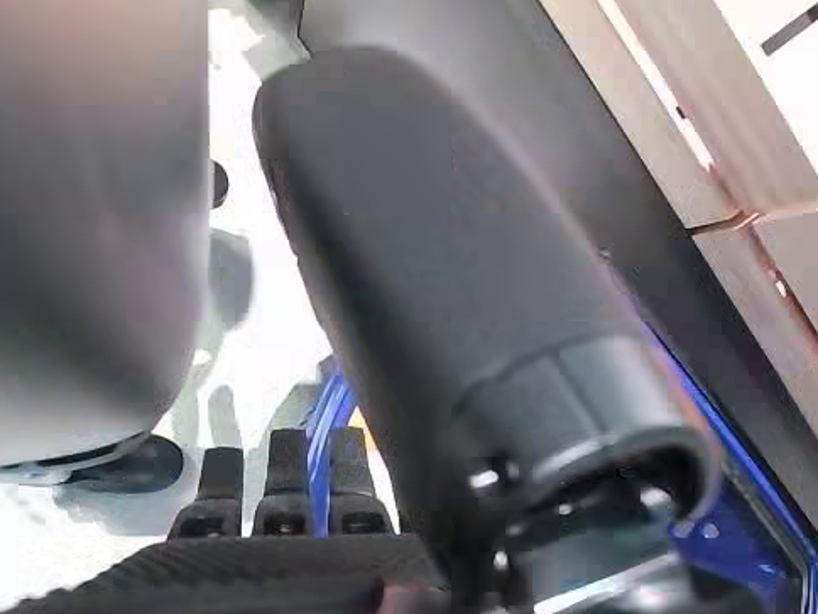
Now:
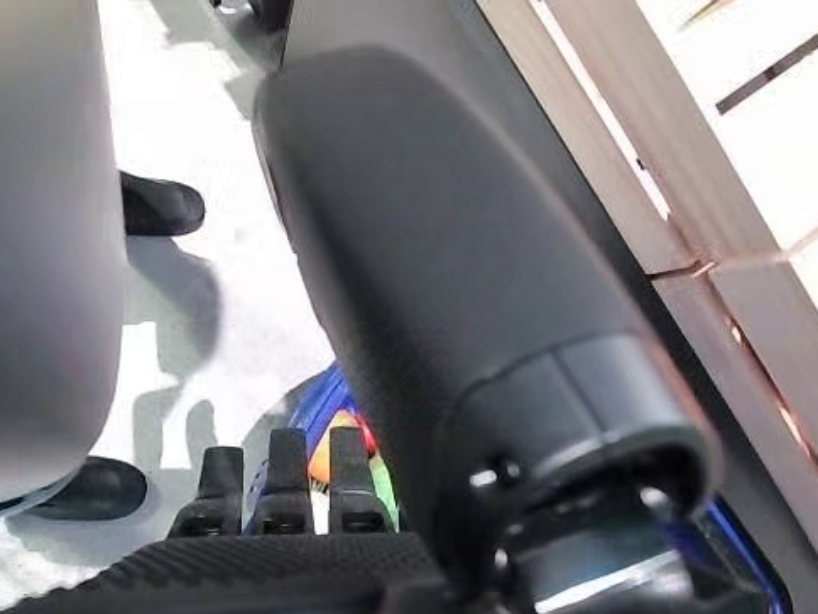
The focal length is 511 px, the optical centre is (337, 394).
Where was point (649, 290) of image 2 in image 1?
[690, 245]
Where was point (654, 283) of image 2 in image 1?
[695, 237]
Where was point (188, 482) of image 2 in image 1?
hidden
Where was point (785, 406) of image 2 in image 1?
out of view
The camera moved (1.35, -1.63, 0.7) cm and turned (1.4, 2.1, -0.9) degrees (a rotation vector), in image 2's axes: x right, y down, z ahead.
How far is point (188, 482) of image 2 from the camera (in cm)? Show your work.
In image 1: hidden, so can't triangulate
Estimated depth ≈ 57.0 cm
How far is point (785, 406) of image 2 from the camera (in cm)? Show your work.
In image 1: out of view, so can't triangulate
Estimated depth ≈ 32.8 cm
